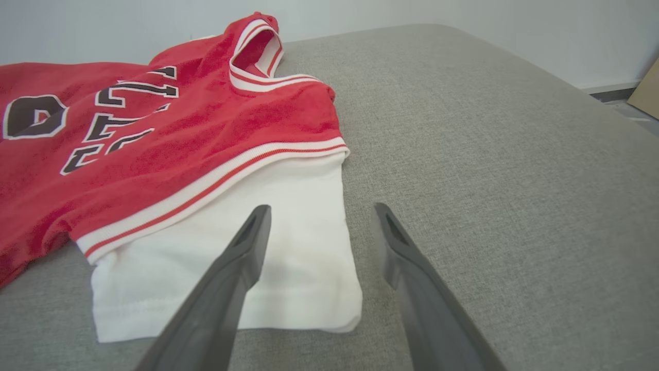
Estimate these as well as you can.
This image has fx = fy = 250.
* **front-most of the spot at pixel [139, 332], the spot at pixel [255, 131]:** The spot at pixel [139, 332].
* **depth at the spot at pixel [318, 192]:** 158 mm.
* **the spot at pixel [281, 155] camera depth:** 159 mm.
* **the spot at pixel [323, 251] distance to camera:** 135 mm.
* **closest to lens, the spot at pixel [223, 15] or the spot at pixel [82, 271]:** The spot at pixel [82, 271].
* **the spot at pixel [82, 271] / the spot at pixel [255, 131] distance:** 132 mm.
